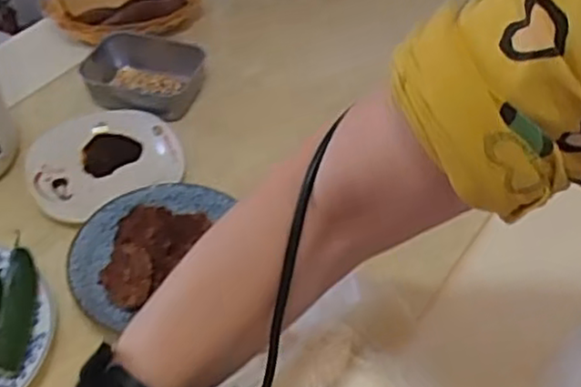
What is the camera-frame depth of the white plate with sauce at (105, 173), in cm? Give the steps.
Opposite edges: (30, 191), (173, 130)
Physical size parallel to the image plane ~ 17.1 cm
Size in pixels = sqrt((173 - 30)**2 + (191 - 130)**2) = 155 px
Focal length ~ 670 px
Distance from the camera = focal length * physical size / size in pixels = 670 * 17.1 / 155 = 73.9 cm
